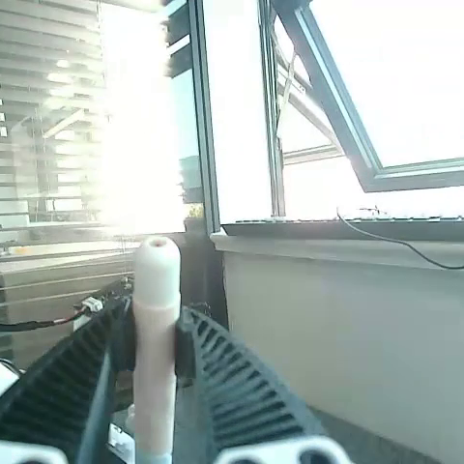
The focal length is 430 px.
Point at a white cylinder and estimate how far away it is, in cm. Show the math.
Position in the image: (157, 297)
Edges: (136, 350), (174, 350)
Size in the image = 174 - 136 = 38 px
Physical size ~ 1.1 cm
Depth = focal length * physical size / size in the image = 430 * 1.1 / 38 = 12.4 cm
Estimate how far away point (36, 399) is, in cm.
8.7
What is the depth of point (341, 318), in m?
0.596
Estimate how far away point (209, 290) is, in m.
0.820
